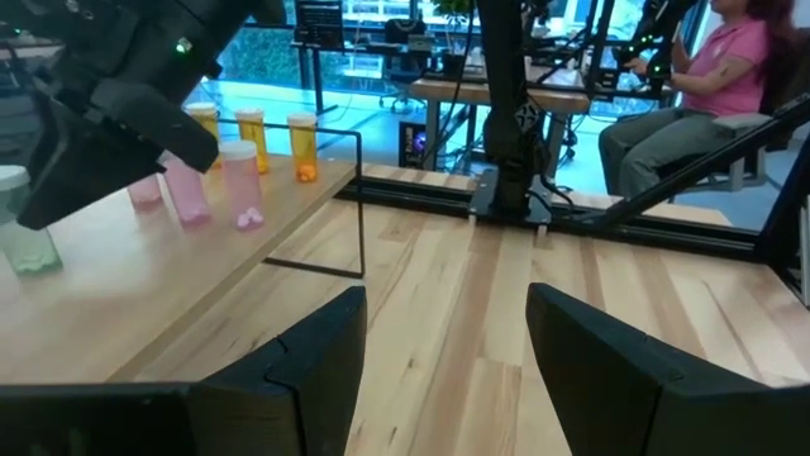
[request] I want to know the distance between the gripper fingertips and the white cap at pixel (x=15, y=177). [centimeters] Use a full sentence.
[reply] The white cap at pixel (x=15, y=177) is located 26.1 centimeters from the end effector's fingertips.
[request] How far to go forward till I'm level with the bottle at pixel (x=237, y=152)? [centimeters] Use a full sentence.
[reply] The forward offset of the bottle at pixel (x=237, y=152) from the gripper's fingertips along the gripper's axis is 18.7 centimeters.
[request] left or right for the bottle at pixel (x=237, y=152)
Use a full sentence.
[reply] The side of the gripper that the bottle at pixel (x=237, y=152) is on is the left.
